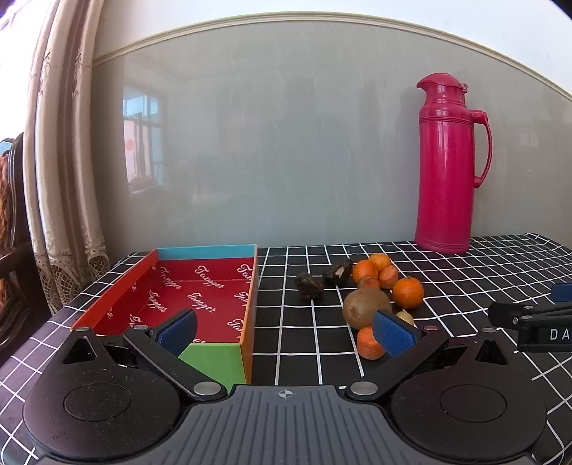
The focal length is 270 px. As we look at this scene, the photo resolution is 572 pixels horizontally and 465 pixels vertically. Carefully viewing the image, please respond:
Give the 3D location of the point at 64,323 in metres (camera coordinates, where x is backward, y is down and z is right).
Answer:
(-0.269, 0.109, -0.312)

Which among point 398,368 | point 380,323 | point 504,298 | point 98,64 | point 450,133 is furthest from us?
point 98,64

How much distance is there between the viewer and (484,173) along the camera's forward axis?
43.4 centimetres

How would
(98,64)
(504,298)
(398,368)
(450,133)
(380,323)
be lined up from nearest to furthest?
(398,368)
(380,323)
(504,298)
(450,133)
(98,64)

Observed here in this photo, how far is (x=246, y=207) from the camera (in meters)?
0.58

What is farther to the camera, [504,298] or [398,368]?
[504,298]

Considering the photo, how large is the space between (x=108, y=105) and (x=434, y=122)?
2.509ft

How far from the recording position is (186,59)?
1.579ft

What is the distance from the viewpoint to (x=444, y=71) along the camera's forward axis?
47.5 centimetres

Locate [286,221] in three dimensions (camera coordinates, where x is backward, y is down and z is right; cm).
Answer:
(-59.3, -5.6, 0.0)

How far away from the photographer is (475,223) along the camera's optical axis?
0.59 meters

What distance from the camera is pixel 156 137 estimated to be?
53.7 centimetres

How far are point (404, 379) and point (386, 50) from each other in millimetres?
672

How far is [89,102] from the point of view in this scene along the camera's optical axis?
44.7 cm

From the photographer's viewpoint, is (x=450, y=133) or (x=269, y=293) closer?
(x=269, y=293)

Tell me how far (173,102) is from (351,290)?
54.9 cm

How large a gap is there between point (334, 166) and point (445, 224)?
0.27 meters

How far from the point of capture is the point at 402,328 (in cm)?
10.5

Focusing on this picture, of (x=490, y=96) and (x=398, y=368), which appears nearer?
(x=398, y=368)

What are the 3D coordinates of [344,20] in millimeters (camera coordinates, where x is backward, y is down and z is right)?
(-447, -529, 135)

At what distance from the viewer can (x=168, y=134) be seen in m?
0.54

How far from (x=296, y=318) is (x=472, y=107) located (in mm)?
673

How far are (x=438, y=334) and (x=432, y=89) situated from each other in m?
0.56
